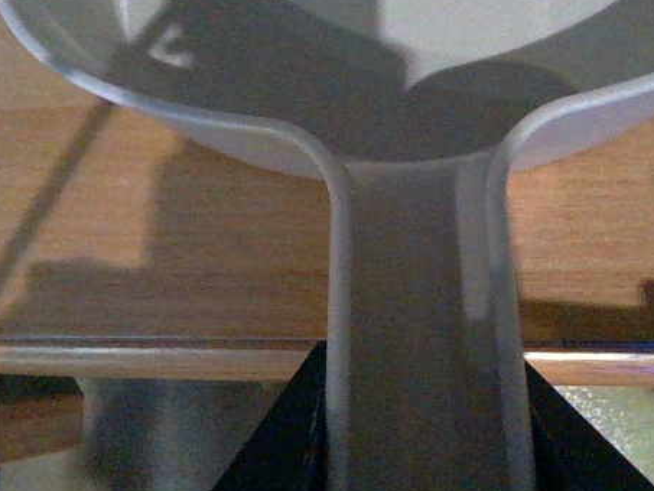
Q1. Less than 0.4 meters from the camera: is that where the surface at (350, 46) is? True or false?
A1. true

Q2. Camera distance of the surface at (627, 159)? Answer in m. No need to be exact. Leave out the unit.
A2. 0.16

Q3. Determine whether the surface at (113, 251) is positioned at a distance of less than 0.36 meters from the camera. True or false?
A3. true

Q4. Please report the distance between the lens and the surface at (352, 228). Answer in m. No need to be exact. Leave out the unit.
A4. 0.09

Q5. Measure the surface at (2, 84) to the surface at (352, 228), straight line. Answer in m. No need to be exact. Leave out the unit.
A5. 0.16

Q6. What is the Euclidean distance between the surface at (350, 46) and the surface at (113, 251)? Answer in m. No need to be exact. Leave out the unit.
A6. 0.09

Q7. Camera distance of the surface at (2, 84)? Answer in m. No need to be exact. Leave out the unit.
A7. 0.20

